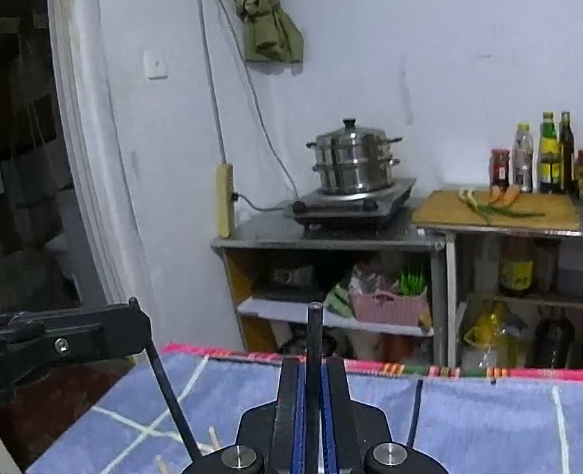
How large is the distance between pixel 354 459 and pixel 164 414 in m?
0.506

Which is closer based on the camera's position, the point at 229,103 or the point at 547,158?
the point at 547,158

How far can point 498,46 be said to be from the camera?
3.921 feet

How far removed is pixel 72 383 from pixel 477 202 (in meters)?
1.942

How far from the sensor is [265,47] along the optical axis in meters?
1.510

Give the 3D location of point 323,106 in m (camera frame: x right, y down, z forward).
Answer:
(0.119, -0.504, 1.586)

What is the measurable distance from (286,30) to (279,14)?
76mm

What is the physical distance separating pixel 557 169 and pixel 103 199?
1.390m

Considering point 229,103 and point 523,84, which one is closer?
point 523,84

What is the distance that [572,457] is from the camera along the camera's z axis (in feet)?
1.023

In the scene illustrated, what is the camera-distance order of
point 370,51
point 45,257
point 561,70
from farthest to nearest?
point 45,257
point 370,51
point 561,70

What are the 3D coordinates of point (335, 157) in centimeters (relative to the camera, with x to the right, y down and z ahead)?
(13.2, -24.1, 126.7)

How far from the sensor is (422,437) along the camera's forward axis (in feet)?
1.306

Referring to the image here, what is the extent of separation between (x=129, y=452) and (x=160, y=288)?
0.806m

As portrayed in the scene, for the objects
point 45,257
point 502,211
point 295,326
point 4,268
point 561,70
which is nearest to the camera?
point 502,211

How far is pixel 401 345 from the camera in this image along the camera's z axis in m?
1.364

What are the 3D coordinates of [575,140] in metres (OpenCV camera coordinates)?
(0.925, -0.333, 1.150)

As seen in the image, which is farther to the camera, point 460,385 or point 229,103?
point 229,103

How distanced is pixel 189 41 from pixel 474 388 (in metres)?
1.277

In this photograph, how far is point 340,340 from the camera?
59.50 inches

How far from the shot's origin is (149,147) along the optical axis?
1164 millimetres

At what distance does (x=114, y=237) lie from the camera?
1147mm

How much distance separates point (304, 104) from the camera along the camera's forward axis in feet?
5.319
